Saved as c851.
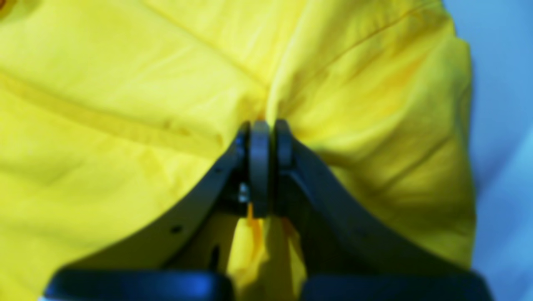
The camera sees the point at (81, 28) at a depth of 13.6 cm.
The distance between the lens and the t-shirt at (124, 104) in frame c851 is 13.3 cm.
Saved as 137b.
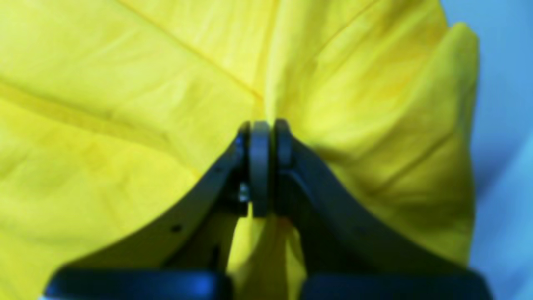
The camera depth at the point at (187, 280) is 3.7 cm.
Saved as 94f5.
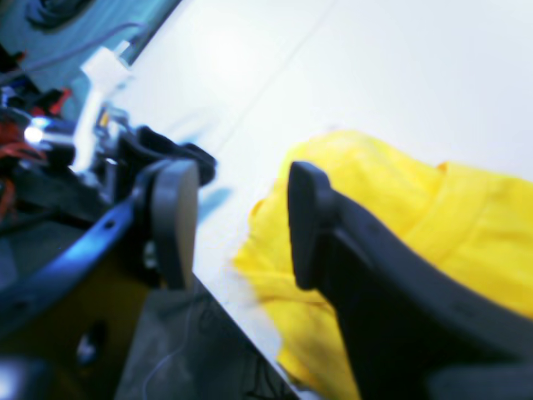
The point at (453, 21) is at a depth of 25.9 cm.
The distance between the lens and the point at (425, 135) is 24.1 cm.
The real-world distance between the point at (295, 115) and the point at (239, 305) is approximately 18.4 cm.
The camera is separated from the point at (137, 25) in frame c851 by 13.6 cm.
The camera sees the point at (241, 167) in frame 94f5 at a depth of 30.7 cm.
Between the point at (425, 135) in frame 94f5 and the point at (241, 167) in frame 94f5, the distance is 16.0 cm.
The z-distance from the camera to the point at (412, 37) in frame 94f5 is 27.0 cm.
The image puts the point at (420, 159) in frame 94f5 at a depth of 23.7 cm.
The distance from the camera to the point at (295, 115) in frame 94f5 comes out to 29.6 cm.
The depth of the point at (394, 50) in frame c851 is 12.9 cm.
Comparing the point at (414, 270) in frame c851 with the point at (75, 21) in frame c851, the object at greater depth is the point at (75, 21) in frame c851.
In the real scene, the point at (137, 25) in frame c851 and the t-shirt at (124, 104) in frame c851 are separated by 4.8 cm, point to point.
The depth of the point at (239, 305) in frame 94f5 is 26.7 cm.
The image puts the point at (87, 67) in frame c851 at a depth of 13.6 cm.
